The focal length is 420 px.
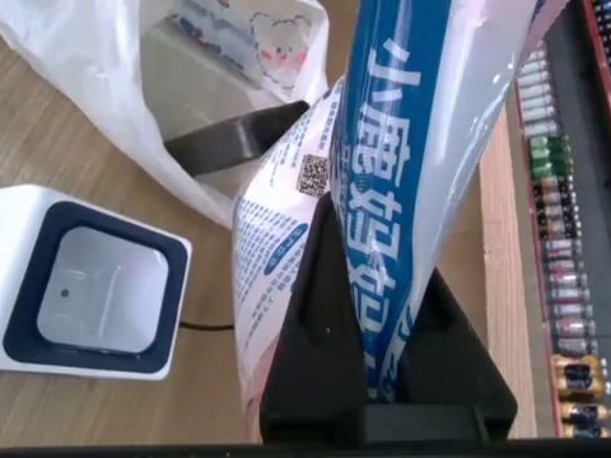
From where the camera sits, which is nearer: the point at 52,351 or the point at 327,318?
the point at 327,318

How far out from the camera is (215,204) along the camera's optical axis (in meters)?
0.34

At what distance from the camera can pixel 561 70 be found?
8.587ft

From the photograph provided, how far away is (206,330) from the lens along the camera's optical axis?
38.7 cm

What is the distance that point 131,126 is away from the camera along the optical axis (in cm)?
27.8

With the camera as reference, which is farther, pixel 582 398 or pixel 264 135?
pixel 582 398

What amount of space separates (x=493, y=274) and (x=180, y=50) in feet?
1.13

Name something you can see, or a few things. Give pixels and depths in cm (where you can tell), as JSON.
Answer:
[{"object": "scanner", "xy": [80, 299], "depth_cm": 23.7}, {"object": "bag", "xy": [92, 88], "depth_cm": 26.8}, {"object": "packet", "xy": [409, 152]}]

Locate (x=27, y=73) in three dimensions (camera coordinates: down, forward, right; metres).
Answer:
(-0.105, 0.284, -0.188)

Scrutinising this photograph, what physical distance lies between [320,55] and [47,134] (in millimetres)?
252

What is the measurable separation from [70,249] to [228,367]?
0.21 meters

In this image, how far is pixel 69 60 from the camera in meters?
0.26

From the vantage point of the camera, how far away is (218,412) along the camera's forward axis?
1.267 ft

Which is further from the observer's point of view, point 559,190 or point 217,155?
point 559,190

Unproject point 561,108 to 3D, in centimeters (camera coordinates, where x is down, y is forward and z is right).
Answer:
(-74.3, 249.5, 158.2)

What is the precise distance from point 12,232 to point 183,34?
265mm

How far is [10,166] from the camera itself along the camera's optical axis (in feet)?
0.88

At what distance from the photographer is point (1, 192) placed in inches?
9.27
